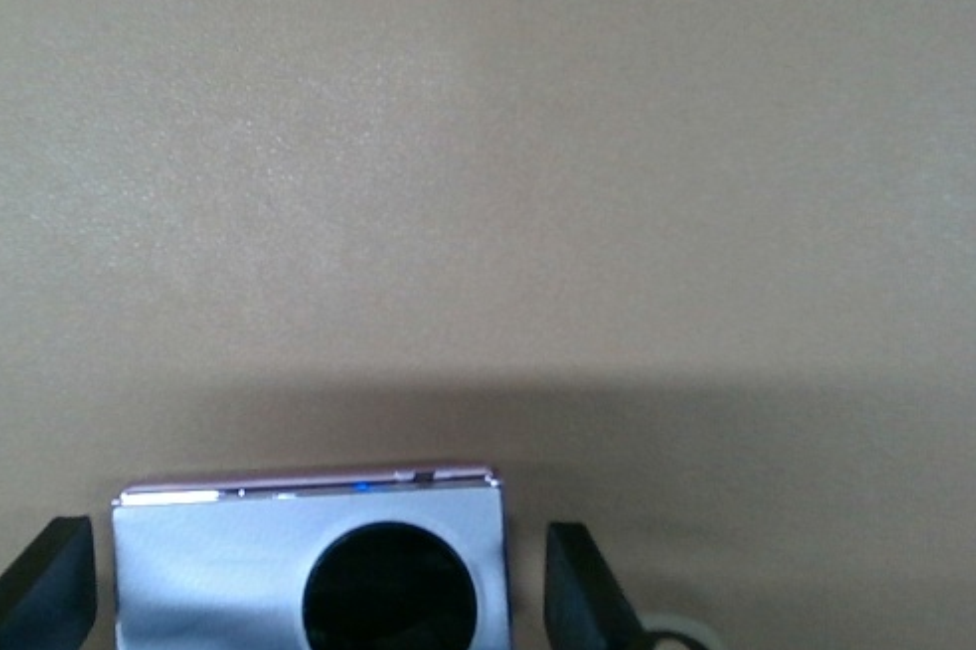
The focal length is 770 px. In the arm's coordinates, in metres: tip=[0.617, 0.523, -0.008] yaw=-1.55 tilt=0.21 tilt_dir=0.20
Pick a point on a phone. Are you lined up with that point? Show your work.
Phone: pixel (319, 601)
Where the gripper would land: (328, 541)
Offset right in the image ≈ 0.000 m
Offset up in the image ≈ -0.006 m
Image right, in the arm's axes = (cos(yaw), sin(yaw)) = (cos(-1.55), sin(-1.55)) = (0.021, -1.000)
Image up, in the arm's axes = (-sin(yaw), cos(yaw)) = (1.000, 0.021)
Move = offset right * image right + offset up * image up = 0.000 * (0.021, -1.000) + (-0.006) * (1.000, 0.021) = (-0.006, 0.000) m
Goal = tip + move = (0.617, 0.523) + (-0.006, 0.000) = (0.611, 0.523) m
Length of the move = sqrt((-0.006)^2 + 0.000^2) = 0.006 m
Lined up (within 0.02 m)? 0.006 < 0.02, so yes
